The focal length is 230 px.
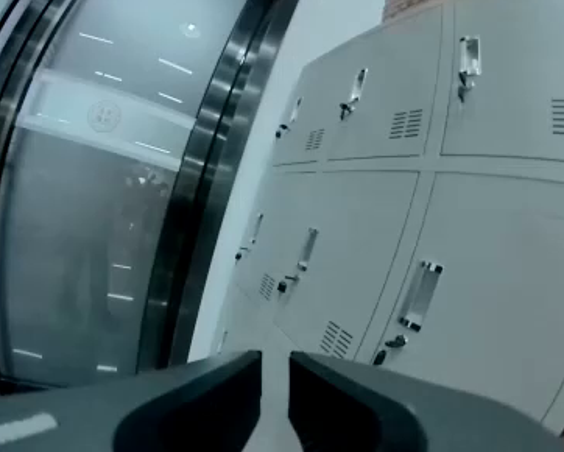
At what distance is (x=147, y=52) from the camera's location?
2.550 feet

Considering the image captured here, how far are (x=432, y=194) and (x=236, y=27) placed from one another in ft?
3.701

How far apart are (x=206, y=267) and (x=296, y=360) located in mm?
775

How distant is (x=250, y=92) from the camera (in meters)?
0.786

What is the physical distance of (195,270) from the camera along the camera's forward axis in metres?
0.794

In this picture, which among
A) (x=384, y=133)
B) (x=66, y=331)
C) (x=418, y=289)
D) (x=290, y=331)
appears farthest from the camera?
(x=66, y=331)

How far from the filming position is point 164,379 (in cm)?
6.3

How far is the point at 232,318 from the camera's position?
779 mm

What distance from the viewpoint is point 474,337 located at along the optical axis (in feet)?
0.780

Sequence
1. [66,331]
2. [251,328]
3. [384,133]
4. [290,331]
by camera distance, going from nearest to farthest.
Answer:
[384,133], [290,331], [251,328], [66,331]

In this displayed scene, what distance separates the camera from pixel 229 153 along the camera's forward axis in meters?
0.790

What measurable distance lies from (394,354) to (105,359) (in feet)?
4.016

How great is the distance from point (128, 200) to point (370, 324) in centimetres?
94.5

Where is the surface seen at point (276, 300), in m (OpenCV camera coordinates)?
(-0.014, 0.198, 0.608)

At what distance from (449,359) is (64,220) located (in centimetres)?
121.7

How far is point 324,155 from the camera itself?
0.599 metres

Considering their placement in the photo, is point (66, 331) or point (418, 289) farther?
point (66, 331)

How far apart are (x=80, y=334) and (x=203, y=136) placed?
104.9 cm

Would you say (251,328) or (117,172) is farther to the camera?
(117,172)

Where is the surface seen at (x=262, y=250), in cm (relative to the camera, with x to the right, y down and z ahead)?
(-6.1, 7.6, 73.2)

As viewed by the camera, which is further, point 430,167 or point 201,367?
point 430,167

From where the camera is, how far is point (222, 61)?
2.973 ft

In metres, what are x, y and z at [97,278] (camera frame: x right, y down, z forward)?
(-0.778, 0.216, 0.820)
